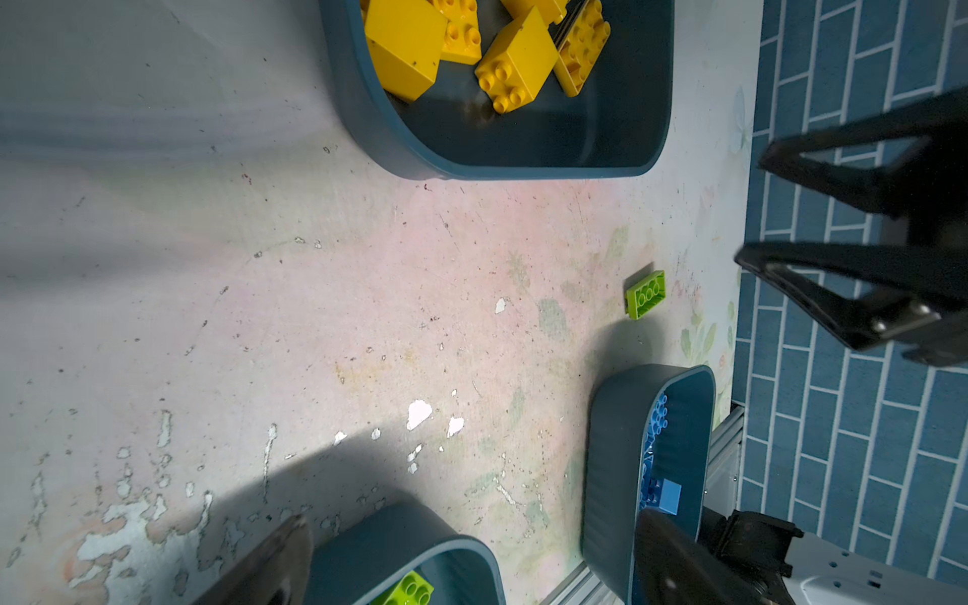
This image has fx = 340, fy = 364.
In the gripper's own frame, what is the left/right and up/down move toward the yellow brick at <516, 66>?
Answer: The horizontal and vertical correction to target the yellow brick at <516, 66> is 30 mm to the right and 129 mm up.
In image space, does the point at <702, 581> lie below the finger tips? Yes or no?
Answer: Yes.
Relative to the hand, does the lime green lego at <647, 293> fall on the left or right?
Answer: To bring the tool in line with the lime green lego at <647, 293>, nudge it right.
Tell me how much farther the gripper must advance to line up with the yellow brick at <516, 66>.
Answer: The gripper's remaining advance to be level with the yellow brick at <516, 66> is 197 mm.
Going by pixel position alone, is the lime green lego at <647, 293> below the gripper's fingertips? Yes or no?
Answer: No.
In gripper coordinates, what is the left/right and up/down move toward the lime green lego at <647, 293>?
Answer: The in-plane displacement from the gripper axis to the lime green lego at <647, 293> amounts to 198 mm to the right and 50 mm down.
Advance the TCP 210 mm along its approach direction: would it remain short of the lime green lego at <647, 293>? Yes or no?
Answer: Yes.
